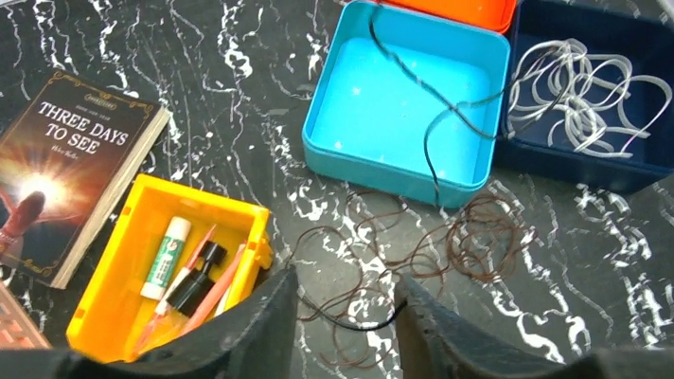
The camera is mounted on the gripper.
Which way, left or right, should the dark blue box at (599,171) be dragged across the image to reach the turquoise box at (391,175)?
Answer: Left
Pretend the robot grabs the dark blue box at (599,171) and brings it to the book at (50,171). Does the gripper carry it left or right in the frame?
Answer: Left
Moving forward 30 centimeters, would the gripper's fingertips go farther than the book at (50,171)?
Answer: Yes
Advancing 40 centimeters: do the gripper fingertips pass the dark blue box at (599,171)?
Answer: Yes
